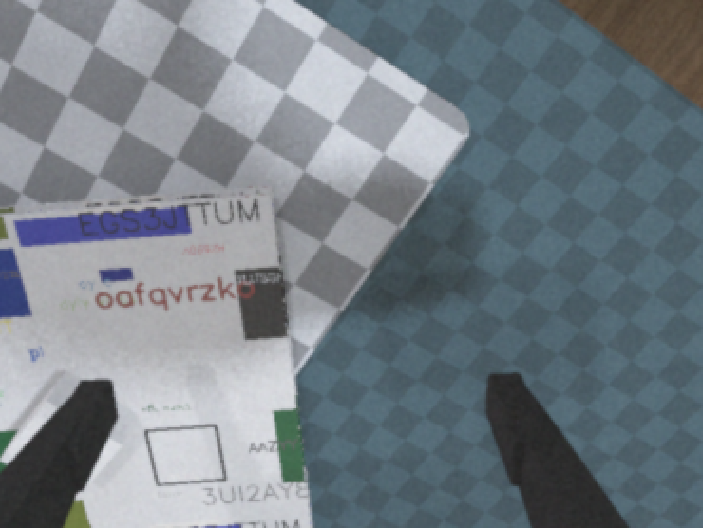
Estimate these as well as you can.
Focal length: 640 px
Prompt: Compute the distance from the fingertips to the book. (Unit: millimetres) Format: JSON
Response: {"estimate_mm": 84}

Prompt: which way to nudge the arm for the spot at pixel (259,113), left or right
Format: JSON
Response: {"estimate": "left"}

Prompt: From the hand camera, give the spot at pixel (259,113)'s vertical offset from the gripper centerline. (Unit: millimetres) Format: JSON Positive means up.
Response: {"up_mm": 61}

